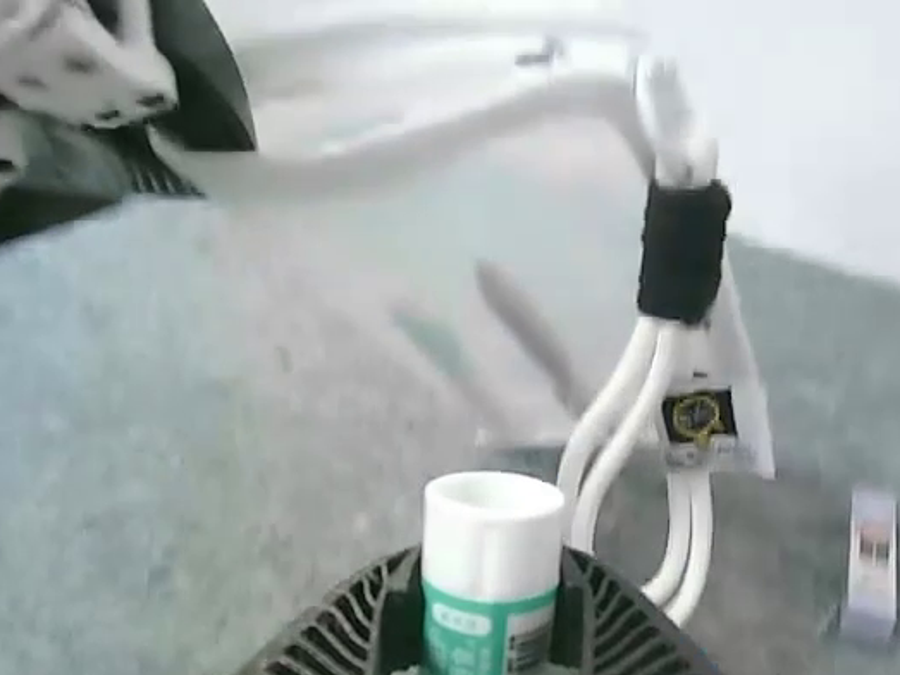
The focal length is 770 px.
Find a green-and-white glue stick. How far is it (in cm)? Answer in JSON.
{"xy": [480, 637], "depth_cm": 11.2}
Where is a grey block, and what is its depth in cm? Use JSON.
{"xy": [869, 558], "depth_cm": 26.8}
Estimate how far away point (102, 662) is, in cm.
27.0
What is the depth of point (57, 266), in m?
0.461
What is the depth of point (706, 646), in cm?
25.7
